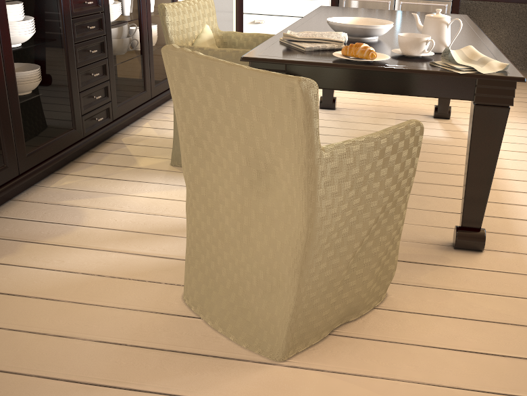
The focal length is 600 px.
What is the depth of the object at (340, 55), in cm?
203.0
